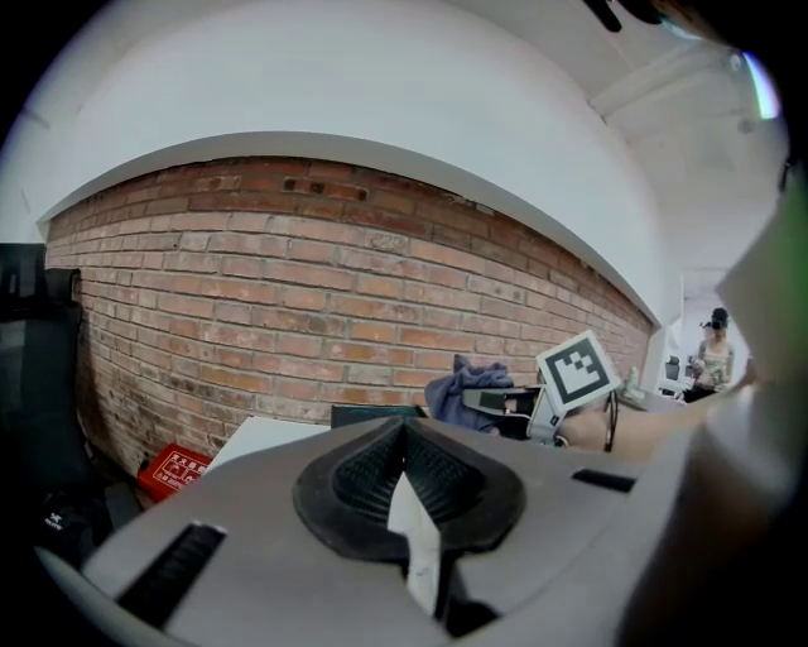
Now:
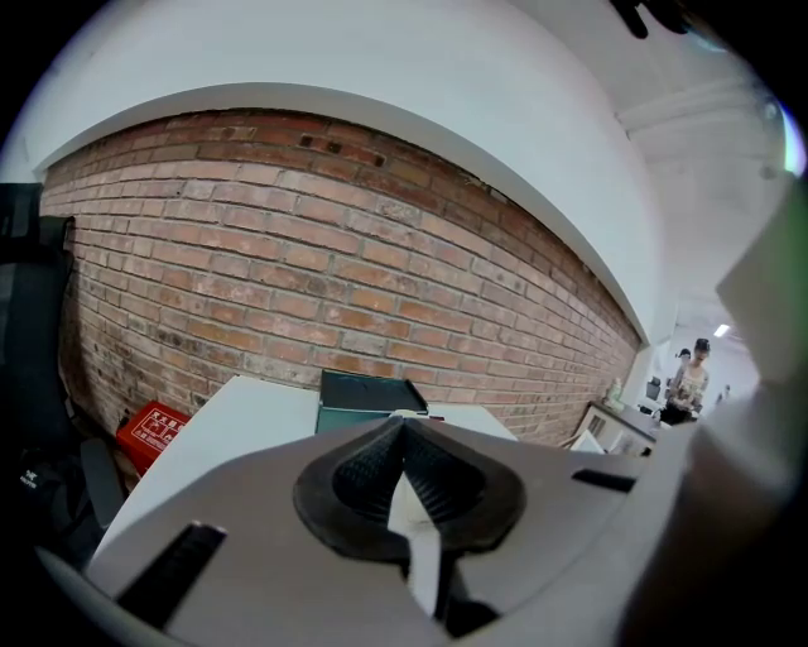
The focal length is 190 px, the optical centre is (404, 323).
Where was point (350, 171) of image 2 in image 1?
[335, 209]
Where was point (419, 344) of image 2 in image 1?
[424, 368]
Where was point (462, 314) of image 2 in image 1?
[464, 332]
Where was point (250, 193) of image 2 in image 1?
[243, 242]
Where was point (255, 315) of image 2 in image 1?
[262, 358]
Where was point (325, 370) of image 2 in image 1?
[334, 405]
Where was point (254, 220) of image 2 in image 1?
[250, 267]
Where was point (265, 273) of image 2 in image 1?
[267, 318]
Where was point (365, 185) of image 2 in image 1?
[351, 221]
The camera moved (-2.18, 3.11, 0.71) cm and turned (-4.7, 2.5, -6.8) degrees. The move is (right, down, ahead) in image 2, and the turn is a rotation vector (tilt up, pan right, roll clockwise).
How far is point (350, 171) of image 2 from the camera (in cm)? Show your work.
Match in image 1: (335, 209)
Lens distortion: too large to triangulate
Depth ≈ 39.0 cm
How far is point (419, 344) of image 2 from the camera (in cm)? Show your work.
Match in image 1: (424, 368)
Lens distortion: small
Corrected for the turn = (424, 368) rotated by (4.7, -2.5, 6.8) degrees = (411, 353)
Shift in y = 353 - 344 = 9 px, too small to triangulate
Depth ≈ 53.5 cm
